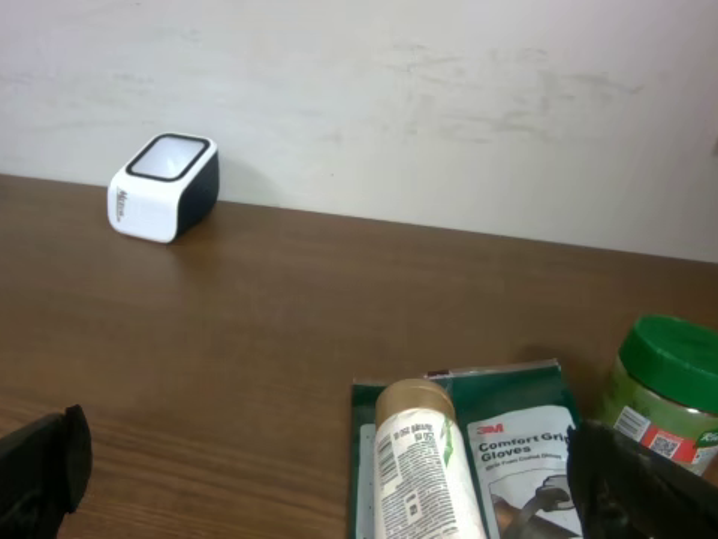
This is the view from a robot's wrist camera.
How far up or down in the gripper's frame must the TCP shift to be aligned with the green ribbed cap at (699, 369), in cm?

down 8.4

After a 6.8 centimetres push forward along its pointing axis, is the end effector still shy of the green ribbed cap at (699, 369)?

Yes

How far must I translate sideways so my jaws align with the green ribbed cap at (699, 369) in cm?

right 20.2

